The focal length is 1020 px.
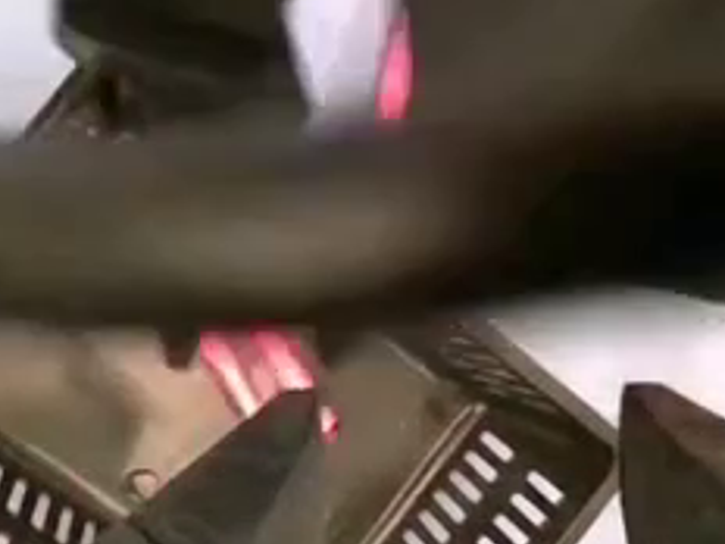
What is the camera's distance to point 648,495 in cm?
9.5

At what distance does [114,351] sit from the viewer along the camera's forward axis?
0.258 meters

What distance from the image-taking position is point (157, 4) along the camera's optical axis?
116 millimetres

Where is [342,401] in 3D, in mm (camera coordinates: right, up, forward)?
(-5, -35, 277)

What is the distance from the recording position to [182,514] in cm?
7.6

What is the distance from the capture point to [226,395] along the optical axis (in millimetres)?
269

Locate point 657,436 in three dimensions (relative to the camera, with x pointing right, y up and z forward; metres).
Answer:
(0.027, -0.015, 0.092)

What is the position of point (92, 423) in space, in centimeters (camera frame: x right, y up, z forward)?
(-6.9, -3.9, 26.0)

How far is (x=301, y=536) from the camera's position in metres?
0.088

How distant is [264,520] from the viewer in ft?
0.246

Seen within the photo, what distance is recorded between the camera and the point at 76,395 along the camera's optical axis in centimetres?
25.7

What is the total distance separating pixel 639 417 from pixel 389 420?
0.606 ft

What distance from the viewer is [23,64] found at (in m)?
0.243
